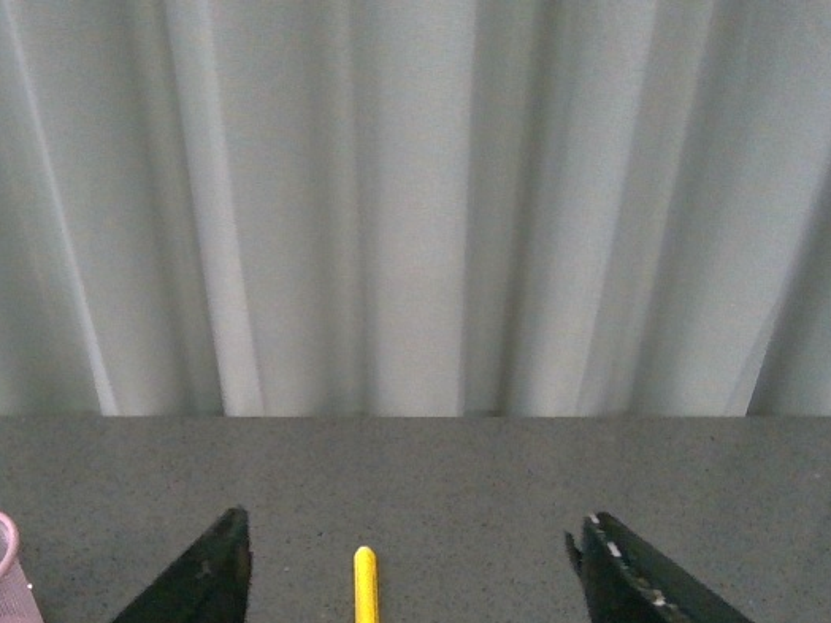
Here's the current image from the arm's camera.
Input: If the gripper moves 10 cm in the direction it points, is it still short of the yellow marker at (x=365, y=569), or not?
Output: Yep
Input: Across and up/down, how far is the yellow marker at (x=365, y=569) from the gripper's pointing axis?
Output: 0.1 cm to the left, 26.1 cm down
